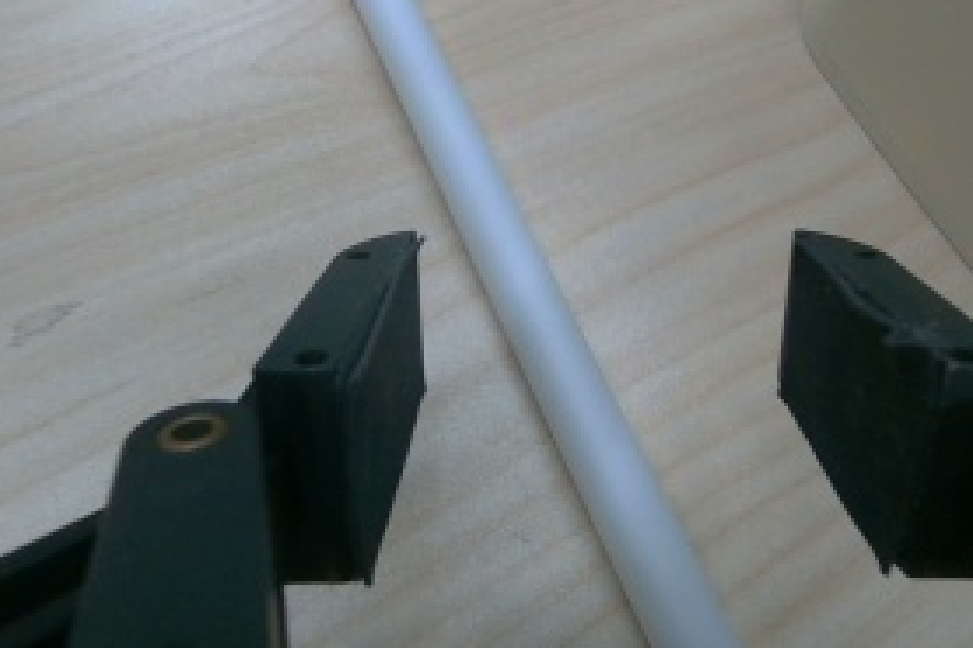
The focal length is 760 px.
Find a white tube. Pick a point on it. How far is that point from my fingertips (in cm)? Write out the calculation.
Where the fingertips would meet: pixel (614, 289), depth ≈ 11.4 cm
White tube: pixel (677, 604), depth ≈ 11.3 cm
Forward = object depth - fingertip depth = 11.3 - 11.4 = -0.1 cm
Right of the fingertips ≈ 1.0 cm
Down from the fingertips ≈ 4.7 cm
Distance = sqrt(forward^2 + right^2 + down^2) = sqrt((-0.1)^2 + 1.0^2 + 4.7^2) = 4.8 cm
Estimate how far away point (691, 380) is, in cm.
13.9
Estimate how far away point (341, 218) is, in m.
0.146
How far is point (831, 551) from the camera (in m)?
0.128
